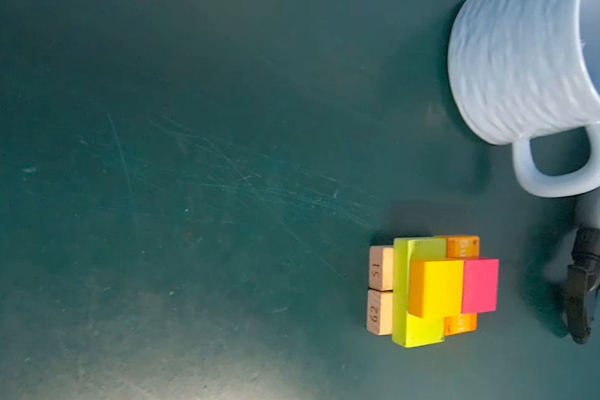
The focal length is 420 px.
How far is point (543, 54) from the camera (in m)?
0.226
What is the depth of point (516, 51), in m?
0.237
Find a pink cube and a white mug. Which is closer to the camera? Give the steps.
Pink cube: at (480, 273), depth: about 25.1 cm
White mug: at (559, 35), depth: about 21.7 cm
Depths: 21.7 < 25.1
Closer: white mug
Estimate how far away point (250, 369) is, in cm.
23.0
